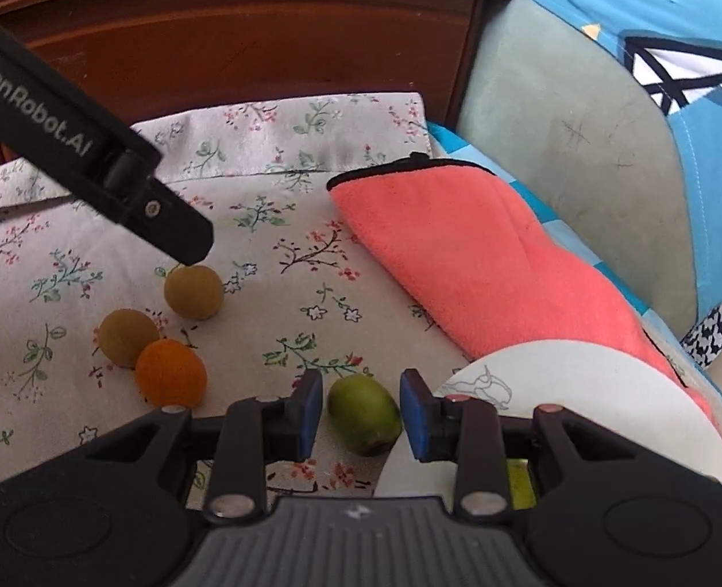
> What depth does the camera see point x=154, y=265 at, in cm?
Roughly 22.5 cm
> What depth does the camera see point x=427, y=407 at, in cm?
Roughly 10.3 cm
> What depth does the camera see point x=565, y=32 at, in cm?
Roughly 28.2 cm
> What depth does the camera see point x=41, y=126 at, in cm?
Roughly 6.6 cm
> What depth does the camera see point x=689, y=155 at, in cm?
Roughly 21.6 cm
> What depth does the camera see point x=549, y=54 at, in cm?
Roughly 30.6 cm
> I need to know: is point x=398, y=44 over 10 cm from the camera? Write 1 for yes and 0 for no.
1
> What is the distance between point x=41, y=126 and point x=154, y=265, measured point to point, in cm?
Roughly 16.8 cm
